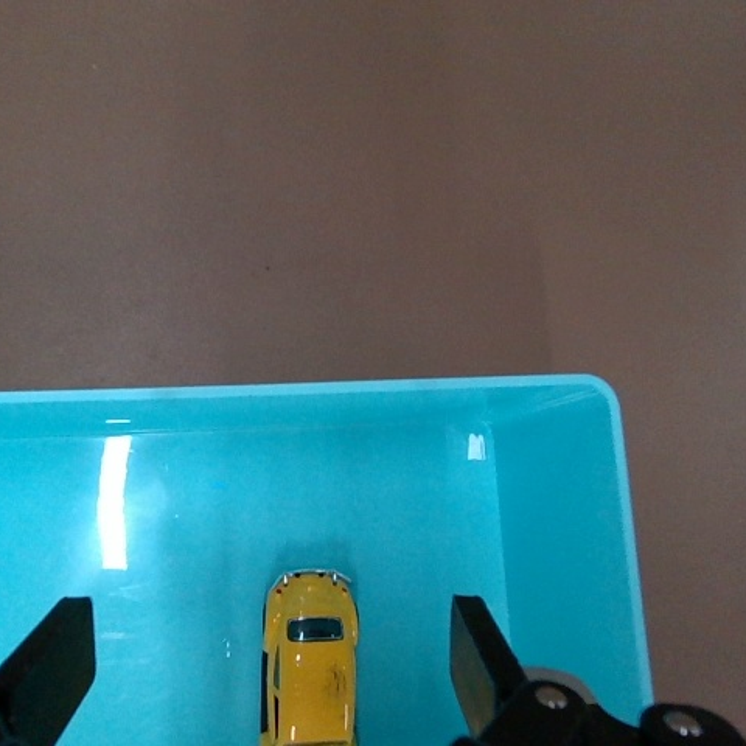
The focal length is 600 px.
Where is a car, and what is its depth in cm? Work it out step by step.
Pixel: (311, 613)
Edges: (263, 657), (355, 659)
Size in the image = √((355 − 263)² + (659 − 657)²) = 92 px
Actual size ≈ 4.1 cm
Depth = focal length × actual size / size in the image = 600 × 4.1 / 92 = 26.7 cm
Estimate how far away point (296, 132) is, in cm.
34.3
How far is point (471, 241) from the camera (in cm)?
34.8
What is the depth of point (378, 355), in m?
0.330
